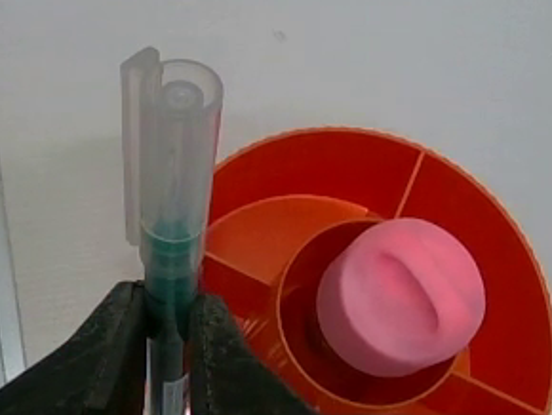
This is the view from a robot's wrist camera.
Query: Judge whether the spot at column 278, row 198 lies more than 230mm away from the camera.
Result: yes
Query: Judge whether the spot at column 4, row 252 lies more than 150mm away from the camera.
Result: yes
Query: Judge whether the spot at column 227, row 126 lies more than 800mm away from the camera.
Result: no
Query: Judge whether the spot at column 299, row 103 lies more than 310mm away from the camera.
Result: yes
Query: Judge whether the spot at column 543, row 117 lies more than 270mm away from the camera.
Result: yes
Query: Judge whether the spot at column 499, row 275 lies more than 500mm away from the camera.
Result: no
